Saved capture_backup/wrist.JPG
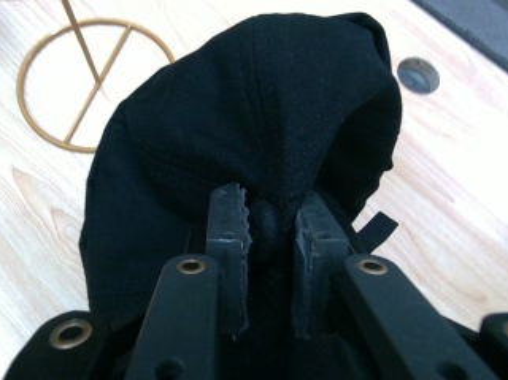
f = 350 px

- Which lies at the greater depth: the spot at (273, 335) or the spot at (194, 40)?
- The spot at (194, 40).
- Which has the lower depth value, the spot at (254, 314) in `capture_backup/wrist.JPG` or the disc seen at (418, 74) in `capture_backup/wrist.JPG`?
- The spot at (254, 314) in `capture_backup/wrist.JPG`.
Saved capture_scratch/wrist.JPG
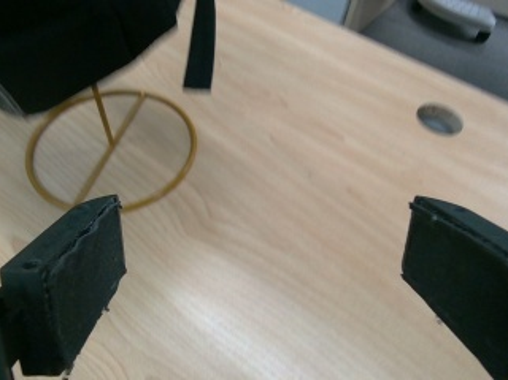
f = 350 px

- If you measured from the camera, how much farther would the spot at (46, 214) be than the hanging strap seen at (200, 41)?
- Around 0.079 meters.
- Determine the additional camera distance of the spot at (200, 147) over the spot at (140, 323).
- Around 0.099 meters.
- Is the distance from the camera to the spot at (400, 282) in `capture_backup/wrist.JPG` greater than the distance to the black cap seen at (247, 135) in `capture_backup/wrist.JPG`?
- Nope.
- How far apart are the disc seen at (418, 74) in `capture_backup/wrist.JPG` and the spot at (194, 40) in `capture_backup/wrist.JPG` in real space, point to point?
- Around 0.255 meters.
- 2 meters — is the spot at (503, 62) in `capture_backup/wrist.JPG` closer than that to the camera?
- Yep.
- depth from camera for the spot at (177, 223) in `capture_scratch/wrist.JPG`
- Around 0.284 meters.
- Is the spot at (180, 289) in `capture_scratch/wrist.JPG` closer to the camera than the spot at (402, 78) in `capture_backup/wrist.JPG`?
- Yep.
